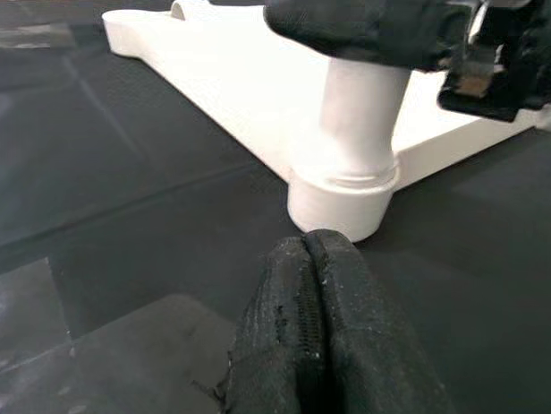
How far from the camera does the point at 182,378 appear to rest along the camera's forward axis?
132 millimetres

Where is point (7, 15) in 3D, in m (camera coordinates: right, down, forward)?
(-0.350, -0.249, 0.481)

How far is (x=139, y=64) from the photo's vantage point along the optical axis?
369 mm

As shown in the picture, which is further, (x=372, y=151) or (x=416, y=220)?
(x=416, y=220)

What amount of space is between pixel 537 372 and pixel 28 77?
0.42m

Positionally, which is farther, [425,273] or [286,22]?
[425,273]

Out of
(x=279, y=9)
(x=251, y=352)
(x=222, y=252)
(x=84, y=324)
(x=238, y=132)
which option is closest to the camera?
(x=251, y=352)

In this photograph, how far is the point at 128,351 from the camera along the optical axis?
13.9 centimetres

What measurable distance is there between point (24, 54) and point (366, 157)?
39.4 cm

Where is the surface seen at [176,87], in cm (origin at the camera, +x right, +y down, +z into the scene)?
(-8.7, -10.5, 32.0)

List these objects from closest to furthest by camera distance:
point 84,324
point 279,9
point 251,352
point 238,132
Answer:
point 251,352 → point 279,9 → point 84,324 → point 238,132

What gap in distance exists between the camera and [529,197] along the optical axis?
9.24 inches

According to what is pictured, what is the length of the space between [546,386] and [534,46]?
0.410 ft

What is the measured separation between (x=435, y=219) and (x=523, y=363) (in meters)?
0.09

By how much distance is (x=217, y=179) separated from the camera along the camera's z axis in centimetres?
22.7

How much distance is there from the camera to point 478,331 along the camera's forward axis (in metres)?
0.16

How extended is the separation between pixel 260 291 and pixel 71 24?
528 millimetres

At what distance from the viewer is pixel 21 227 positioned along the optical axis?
0.19 metres

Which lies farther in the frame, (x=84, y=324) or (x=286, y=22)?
(x=84, y=324)

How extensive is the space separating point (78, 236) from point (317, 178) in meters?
0.12

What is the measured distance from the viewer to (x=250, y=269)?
0.573ft

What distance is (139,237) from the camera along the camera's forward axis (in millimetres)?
187

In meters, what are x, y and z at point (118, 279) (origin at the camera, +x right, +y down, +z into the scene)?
(-0.071, 0.033, 0.166)
